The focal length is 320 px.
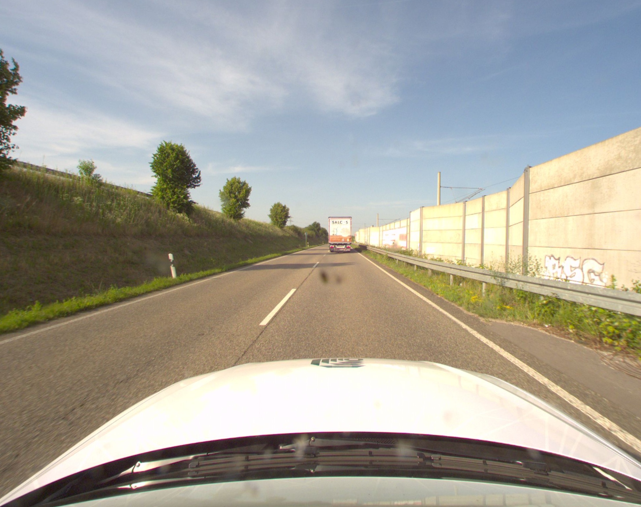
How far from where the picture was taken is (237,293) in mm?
8888

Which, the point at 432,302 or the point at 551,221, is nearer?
the point at 432,302

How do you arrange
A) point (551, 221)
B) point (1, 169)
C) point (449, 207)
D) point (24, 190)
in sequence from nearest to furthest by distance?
point (551, 221), point (1, 169), point (24, 190), point (449, 207)

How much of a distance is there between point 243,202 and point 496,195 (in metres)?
31.6

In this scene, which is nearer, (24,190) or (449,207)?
(24,190)

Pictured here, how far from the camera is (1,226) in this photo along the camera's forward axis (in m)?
10.9

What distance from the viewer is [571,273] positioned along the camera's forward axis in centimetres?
977

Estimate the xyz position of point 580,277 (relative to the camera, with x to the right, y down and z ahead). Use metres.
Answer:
(7.86, 0.71, 9.38)

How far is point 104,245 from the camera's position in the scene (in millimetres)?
14319

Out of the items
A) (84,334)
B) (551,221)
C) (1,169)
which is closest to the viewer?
(84,334)

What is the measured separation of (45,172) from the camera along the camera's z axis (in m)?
17.0

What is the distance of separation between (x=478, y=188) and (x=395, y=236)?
22263mm

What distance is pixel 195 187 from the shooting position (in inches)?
1099

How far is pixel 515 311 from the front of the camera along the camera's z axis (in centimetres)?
604

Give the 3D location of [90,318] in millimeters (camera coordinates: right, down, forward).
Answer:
(-4271, 1183, 6207)

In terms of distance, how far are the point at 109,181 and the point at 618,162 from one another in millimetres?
26143

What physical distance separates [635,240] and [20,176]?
22889mm

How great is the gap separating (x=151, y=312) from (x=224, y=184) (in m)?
38.1

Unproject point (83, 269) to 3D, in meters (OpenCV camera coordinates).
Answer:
(-8.24, 0.54, 11.58)

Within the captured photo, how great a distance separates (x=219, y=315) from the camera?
6404 mm

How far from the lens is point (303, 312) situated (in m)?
6.77

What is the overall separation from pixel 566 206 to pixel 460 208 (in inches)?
541
